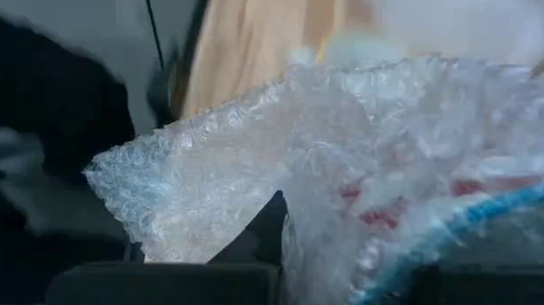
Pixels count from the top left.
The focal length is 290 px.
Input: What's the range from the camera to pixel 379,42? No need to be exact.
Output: 42 cm
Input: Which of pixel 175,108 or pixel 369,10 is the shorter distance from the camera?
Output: pixel 175,108
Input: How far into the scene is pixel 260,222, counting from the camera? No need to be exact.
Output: 8 cm
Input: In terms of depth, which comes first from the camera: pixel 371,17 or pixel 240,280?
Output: pixel 240,280
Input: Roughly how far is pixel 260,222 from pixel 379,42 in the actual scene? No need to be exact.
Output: 42 cm
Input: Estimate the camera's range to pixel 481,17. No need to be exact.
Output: 46 cm
